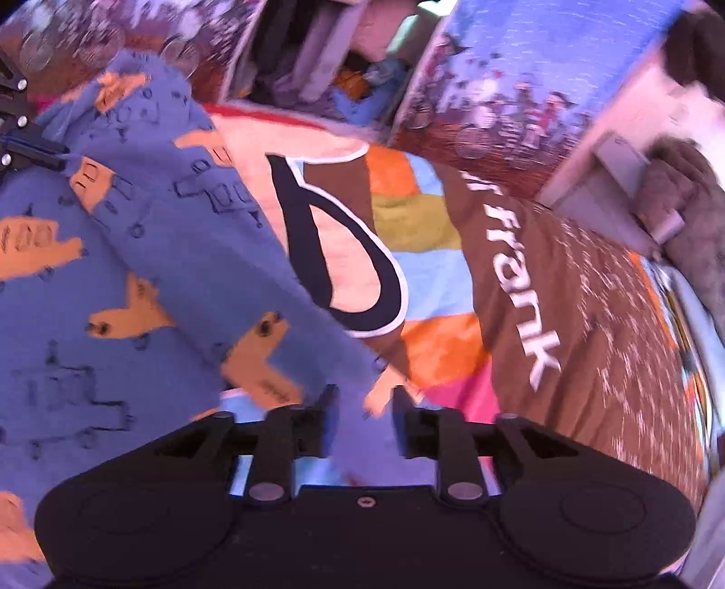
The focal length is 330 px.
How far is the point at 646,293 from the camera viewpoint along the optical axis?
0.665 meters

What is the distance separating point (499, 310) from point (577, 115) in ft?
2.644

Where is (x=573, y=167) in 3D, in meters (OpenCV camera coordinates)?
(0.794, -0.555, 1.027)

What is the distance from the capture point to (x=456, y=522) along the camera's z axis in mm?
48

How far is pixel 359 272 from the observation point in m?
0.254

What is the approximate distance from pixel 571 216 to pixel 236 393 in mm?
1416

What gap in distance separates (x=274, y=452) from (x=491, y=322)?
272mm

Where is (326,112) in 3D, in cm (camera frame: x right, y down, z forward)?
(-10.5, -53.9, 79.3)

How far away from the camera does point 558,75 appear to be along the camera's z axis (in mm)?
597

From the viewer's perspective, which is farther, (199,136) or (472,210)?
(472,210)

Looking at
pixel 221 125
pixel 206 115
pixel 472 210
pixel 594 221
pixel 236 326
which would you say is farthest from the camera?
pixel 594 221

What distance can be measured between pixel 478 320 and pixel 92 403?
11.71 inches

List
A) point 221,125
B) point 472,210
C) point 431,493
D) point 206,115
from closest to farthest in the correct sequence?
point 431,493 → point 206,115 → point 221,125 → point 472,210

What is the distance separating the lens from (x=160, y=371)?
15.4cm

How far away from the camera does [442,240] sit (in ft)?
1.020

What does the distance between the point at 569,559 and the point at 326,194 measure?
27.4 centimetres

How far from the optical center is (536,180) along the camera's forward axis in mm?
941

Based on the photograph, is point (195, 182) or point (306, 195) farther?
point (306, 195)

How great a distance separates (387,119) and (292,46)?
0.340 m

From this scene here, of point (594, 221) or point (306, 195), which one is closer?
point (306, 195)

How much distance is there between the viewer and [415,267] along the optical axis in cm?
28.4

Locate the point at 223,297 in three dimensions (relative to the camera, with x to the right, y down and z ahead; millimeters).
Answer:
(-75, -8, 169)

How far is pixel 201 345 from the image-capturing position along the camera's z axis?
16.4 centimetres
